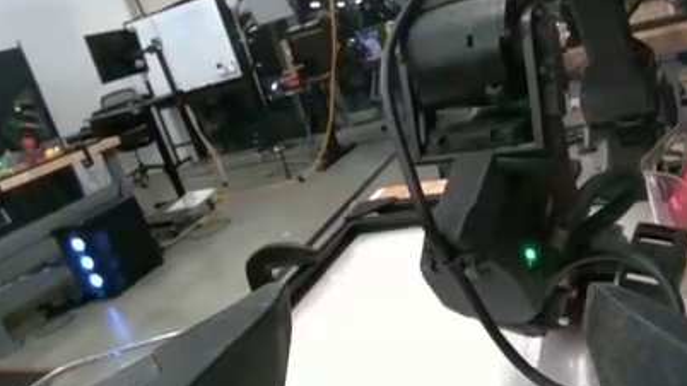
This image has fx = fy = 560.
What distance is the surface at (489, 258) from the camera at? (Unit: meters) Answer in a sentence.
The surface at (489, 258) appears at a camera distance of 0.263 meters.
Is the surface at (527, 45) nearer to the point the photo was taken from than the surface at (258, 110)? Reply YES or NO.
YES
Can you tell me which is farther away, the surface at (525, 236) or the surface at (190, 241)? Answer in a sentence.
Looking at the surface at (525, 236) and the surface at (190, 241), the one further back is the surface at (190, 241).
